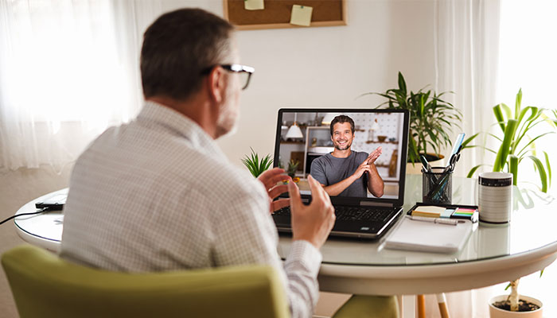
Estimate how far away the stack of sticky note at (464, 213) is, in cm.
134.0
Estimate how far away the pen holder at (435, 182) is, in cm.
151.0
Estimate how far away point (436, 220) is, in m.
1.290
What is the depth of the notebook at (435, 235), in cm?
117.2
